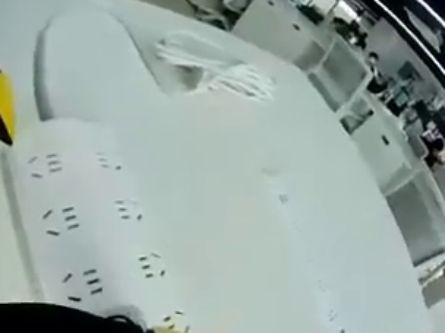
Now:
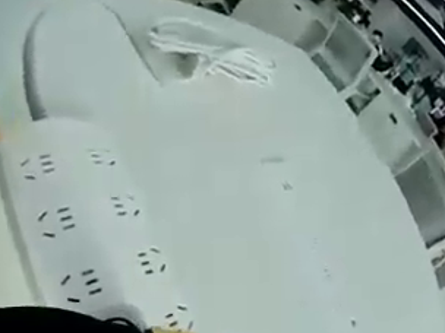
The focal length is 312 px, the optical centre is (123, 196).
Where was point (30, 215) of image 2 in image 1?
[34, 212]
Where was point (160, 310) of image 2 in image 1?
[159, 313]
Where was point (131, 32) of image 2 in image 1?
[138, 43]
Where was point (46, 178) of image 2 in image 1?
[52, 177]
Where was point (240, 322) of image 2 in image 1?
[236, 327]
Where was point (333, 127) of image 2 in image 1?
[328, 146]
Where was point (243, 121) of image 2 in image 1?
[242, 135]
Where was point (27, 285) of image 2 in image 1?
[26, 280]
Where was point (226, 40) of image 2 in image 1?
[229, 56]
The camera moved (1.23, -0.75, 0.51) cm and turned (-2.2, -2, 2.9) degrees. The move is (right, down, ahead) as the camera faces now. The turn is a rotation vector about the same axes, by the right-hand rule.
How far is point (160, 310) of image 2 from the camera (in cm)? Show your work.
Match in image 1: (159, 313)
Lens distortion: too large to triangulate
Estimated depth ≈ 20.0 cm
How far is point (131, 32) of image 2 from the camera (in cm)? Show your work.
Match in image 1: (138, 43)
Lens distortion: too large to triangulate
Estimated depth ≈ 41.9 cm
